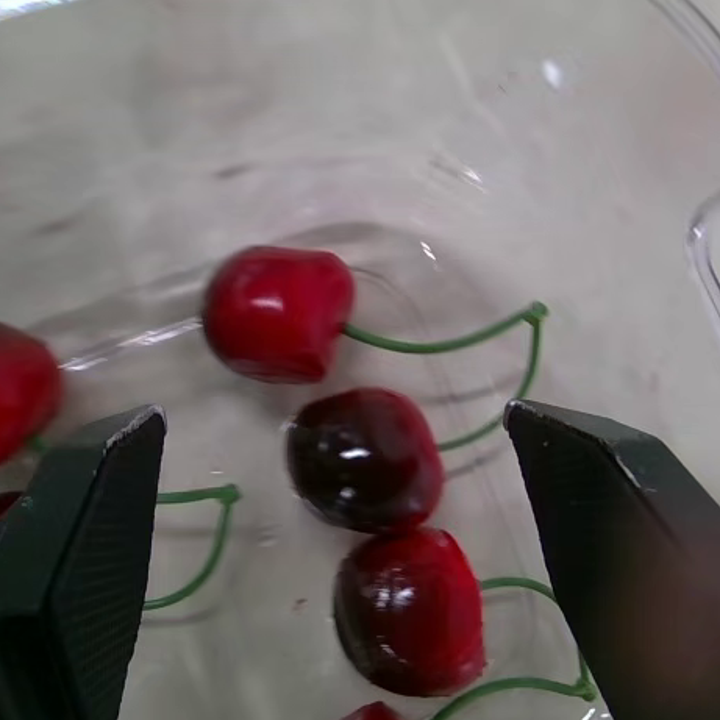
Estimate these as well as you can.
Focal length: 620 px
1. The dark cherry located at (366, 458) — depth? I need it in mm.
About 116 mm.
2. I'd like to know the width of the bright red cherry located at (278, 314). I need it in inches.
I'd put it at 1.2 in.
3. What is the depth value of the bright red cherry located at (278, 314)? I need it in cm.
Depth: 12.3 cm.
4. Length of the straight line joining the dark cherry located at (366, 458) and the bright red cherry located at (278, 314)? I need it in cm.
They're about 3.3 cm apart.
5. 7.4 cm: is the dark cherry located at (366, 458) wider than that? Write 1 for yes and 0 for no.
0
